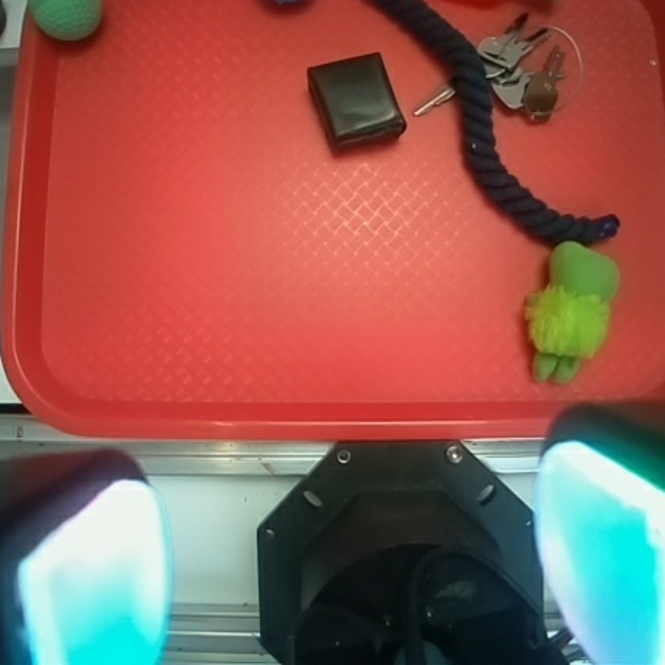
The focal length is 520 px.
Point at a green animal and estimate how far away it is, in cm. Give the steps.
Position in the image: (566, 315)
Endpoints: (527, 304), (607, 324)
Apparent span = √((607 - 527)² + (324 - 304)²) = 82 px
True span ≈ 4.4 cm
Depth = focal length · true span / apparent span = 520 · 4.4 / 82 = 27.9 cm
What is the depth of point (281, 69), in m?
0.30
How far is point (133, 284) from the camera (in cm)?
29.1
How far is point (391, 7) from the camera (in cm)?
29.8
